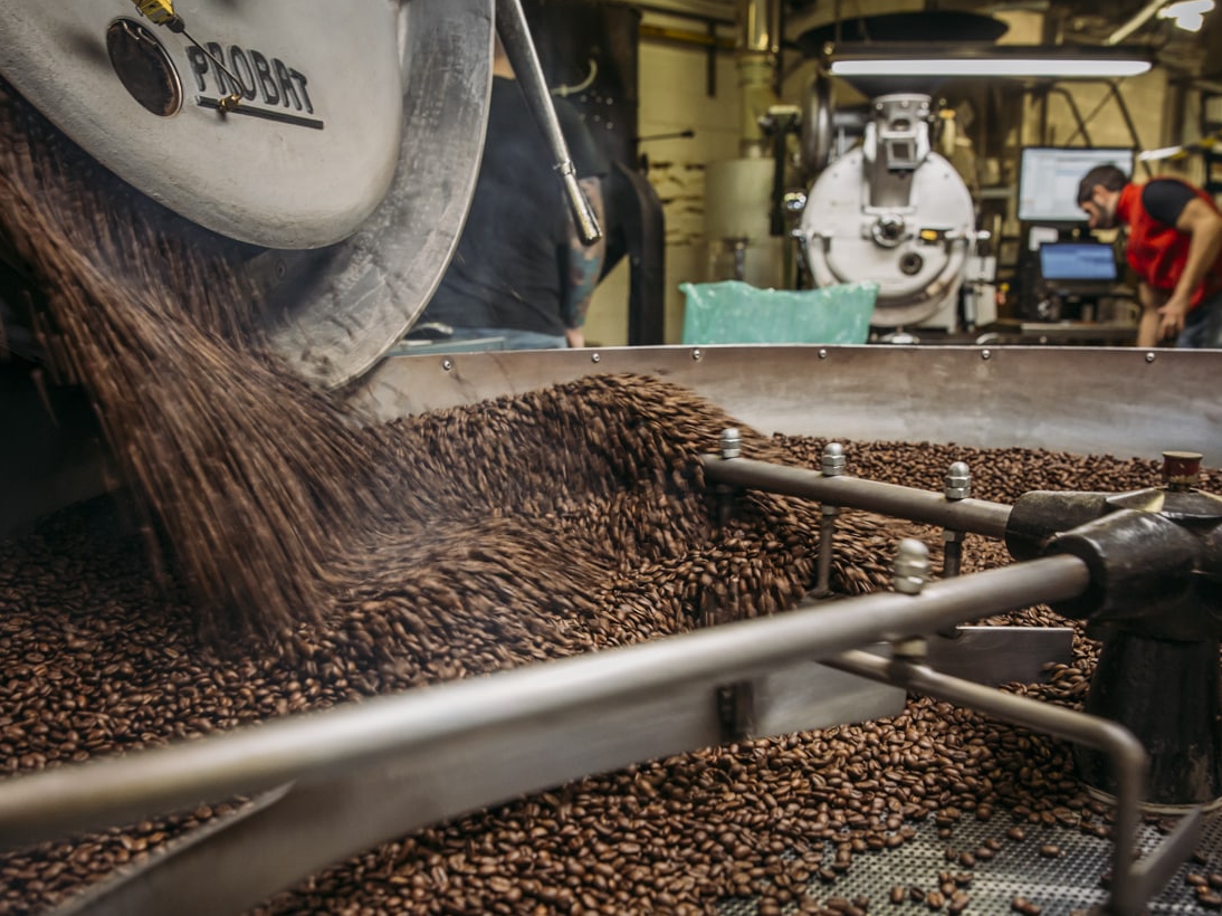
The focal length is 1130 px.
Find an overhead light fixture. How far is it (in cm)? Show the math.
Location: (980, 61)
Edges: (828, 57), (1149, 61)
Span in the image = sqrt((1149 - 828)^2 + (61 - 57)^2) = 321 px
Physical span: about 117.7 cm
Depth = focal length * physical span / span in the image = 1130 * 117.7 / 321 = 414.3 cm
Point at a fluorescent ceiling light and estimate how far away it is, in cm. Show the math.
Location: (992, 68)
Edges: (833, 68), (1152, 65)
Span in the image = sqrt((1152 - 833)^2 + (68 - 65)^2) = 319 px
Physical span: about 118.0 cm
Depth = focal length * physical span / span in the image = 1130 * 118.0 / 319 = 418.0 cm
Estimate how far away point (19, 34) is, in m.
1.58
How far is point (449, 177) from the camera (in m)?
2.20
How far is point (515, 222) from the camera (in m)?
3.10
